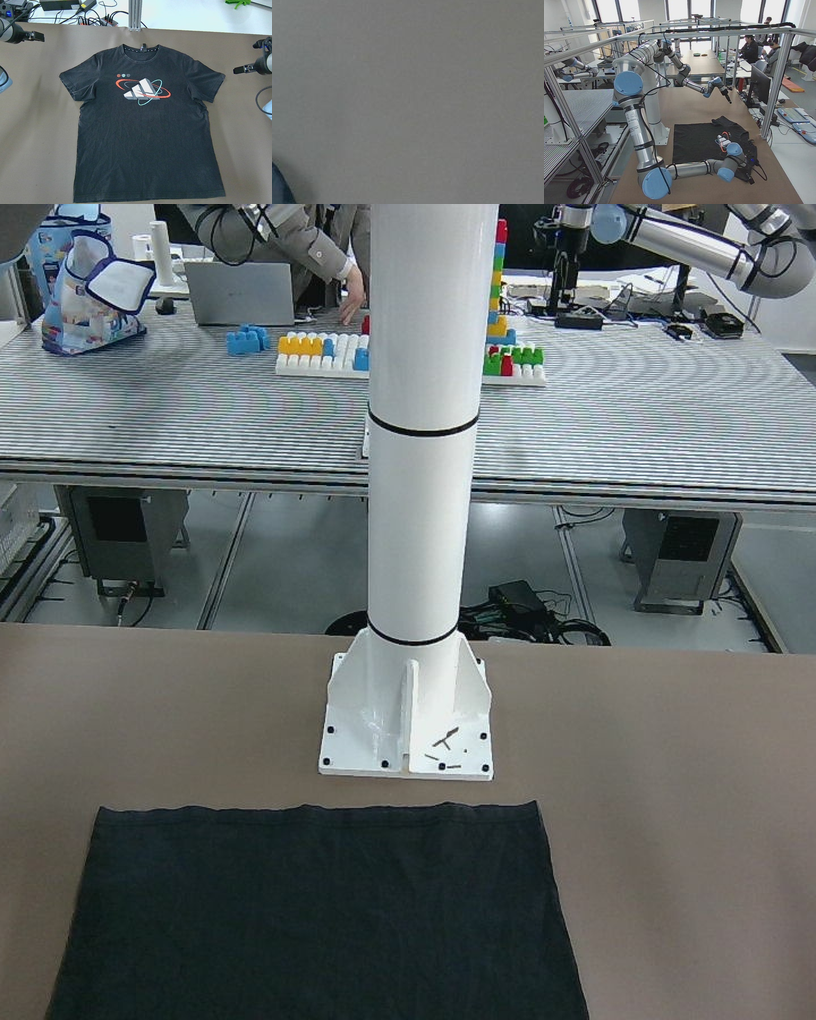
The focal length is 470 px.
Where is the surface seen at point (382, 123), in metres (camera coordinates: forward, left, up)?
(0.273, 0.015, -0.012)

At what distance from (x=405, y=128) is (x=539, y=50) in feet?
0.302

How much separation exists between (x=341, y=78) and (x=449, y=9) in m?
0.078

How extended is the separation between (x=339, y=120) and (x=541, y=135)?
0.370 feet

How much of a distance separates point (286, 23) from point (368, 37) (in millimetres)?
53

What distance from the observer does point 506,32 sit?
11.52 inches

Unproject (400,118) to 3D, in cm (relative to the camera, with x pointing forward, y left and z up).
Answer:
(27.4, 0.5, -0.9)

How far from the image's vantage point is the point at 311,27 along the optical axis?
0.289 meters

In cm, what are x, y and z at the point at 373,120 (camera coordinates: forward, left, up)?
(27.3, 2.0, -1.1)

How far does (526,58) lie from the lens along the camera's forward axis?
288 mm

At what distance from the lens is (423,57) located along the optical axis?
28.5 centimetres

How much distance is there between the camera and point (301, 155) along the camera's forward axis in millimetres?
265

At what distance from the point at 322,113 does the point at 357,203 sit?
0.057 m

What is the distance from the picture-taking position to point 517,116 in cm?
27.5

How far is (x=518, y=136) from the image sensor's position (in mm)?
271

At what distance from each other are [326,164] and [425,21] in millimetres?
106

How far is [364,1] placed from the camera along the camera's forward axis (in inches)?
11.59

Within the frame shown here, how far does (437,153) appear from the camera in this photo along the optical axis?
267mm
